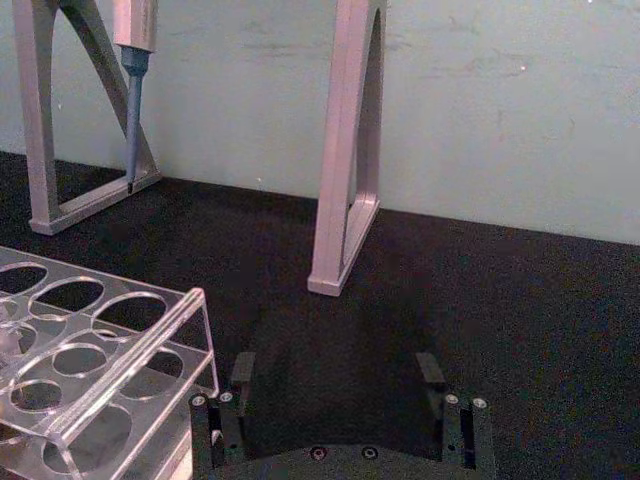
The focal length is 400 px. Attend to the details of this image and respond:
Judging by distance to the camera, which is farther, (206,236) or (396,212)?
(396,212)

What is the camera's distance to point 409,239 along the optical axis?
1.238 feet

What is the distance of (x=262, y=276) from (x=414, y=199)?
202mm

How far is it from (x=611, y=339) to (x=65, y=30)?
2.066 ft

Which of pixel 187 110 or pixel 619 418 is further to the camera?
pixel 187 110

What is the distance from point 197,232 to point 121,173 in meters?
0.22

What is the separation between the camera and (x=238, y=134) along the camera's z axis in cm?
46.4

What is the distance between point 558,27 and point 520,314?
243mm

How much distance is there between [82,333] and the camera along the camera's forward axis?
16.1 cm

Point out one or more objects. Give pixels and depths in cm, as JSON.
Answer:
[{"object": "test tube rack", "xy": [150, 339], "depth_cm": 15.0}]

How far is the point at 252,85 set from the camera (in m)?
0.43

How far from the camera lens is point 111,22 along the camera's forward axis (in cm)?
44.7

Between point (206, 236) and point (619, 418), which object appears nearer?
point (619, 418)

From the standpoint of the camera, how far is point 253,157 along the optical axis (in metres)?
0.47

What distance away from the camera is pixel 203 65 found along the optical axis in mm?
438

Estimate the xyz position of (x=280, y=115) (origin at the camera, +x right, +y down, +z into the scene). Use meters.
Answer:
(-0.041, -0.139, 0.438)

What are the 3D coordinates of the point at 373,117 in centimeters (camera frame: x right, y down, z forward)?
(5.0, -11.0, 35.2)

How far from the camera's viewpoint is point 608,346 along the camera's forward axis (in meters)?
0.25
